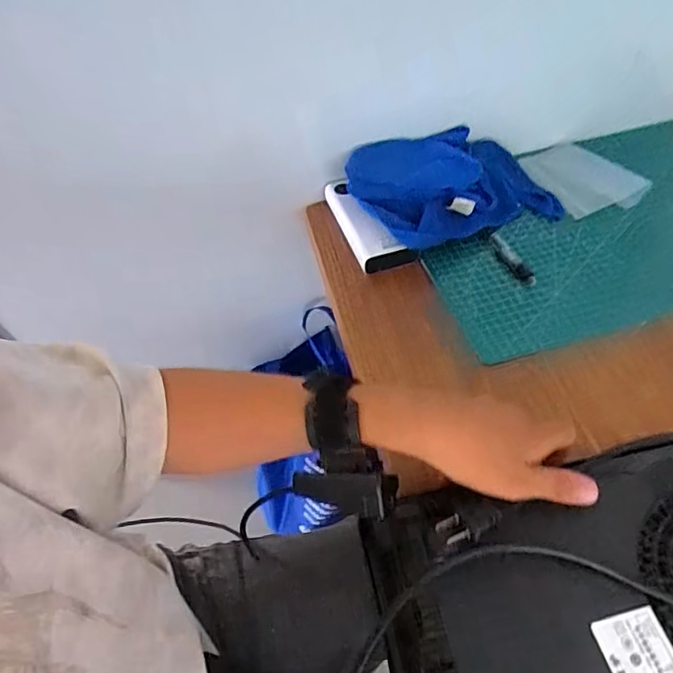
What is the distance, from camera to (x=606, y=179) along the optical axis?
634 millimetres

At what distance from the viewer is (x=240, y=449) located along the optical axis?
38.4cm

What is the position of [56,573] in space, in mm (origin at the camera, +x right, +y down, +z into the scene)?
(-151, 128, 281)

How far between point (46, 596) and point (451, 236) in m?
0.486

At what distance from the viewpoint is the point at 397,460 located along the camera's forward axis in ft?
1.295

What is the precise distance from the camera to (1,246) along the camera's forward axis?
29.50 inches

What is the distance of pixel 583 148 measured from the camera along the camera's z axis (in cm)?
66.4

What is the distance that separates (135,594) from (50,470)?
0.344ft

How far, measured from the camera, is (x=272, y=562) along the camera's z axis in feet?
1.760

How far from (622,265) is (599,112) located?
27.5cm

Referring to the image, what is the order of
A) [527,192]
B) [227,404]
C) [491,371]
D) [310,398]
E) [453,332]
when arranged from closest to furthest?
[310,398], [227,404], [491,371], [453,332], [527,192]

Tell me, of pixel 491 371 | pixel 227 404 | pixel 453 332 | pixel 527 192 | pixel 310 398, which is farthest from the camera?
pixel 527 192

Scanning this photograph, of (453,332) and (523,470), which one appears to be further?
(453,332)

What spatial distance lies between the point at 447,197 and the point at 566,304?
0.173 meters

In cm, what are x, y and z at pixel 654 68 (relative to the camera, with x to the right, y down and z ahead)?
(40.7, -34.4, 66.7)

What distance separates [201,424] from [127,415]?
0.185 feet

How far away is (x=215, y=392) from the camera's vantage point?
38.5 cm

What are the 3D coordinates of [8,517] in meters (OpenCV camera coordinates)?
(-0.165, 0.091, 0.261)

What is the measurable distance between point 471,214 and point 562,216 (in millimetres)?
114

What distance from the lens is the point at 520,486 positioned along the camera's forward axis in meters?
0.343

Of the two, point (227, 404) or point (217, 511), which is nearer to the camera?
point (227, 404)

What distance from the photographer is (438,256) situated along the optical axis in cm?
57.4

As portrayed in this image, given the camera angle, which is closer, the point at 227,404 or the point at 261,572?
the point at 227,404
